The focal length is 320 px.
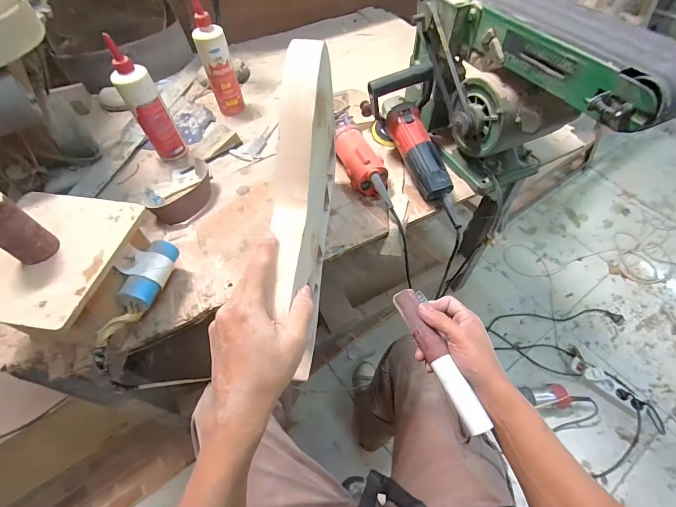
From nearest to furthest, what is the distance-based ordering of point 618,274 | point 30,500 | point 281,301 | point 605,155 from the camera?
point 281,301 → point 30,500 → point 618,274 → point 605,155

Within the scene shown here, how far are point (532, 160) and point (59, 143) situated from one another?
95.9 cm

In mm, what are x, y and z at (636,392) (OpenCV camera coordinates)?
(1007, 470, 1078)

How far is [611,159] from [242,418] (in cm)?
206.2

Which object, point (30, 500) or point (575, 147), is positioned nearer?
point (575, 147)

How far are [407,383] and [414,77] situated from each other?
58.5 cm

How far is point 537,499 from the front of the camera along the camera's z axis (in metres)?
0.353

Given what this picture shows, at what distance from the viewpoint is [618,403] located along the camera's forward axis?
40.94 inches

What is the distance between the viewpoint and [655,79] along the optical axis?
354mm

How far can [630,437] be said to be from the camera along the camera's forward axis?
3.318ft

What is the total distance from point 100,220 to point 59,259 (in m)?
0.071

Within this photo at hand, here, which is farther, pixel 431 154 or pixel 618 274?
pixel 618 274

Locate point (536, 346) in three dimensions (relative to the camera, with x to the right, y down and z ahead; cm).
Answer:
(72.1, 33.7, 116.3)

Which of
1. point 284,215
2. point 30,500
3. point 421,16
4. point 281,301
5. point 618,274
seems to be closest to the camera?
point 281,301

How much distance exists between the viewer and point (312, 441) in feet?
3.389

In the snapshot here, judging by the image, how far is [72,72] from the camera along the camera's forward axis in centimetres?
84.6

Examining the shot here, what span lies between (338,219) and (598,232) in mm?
1448

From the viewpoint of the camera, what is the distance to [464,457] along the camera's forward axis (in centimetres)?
51.1

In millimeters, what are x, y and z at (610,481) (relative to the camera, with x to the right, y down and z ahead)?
(816, 683, 957)

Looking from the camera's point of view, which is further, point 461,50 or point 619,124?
point 461,50

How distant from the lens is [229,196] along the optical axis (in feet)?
2.183

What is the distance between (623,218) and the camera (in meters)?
1.453

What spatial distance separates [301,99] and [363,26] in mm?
895
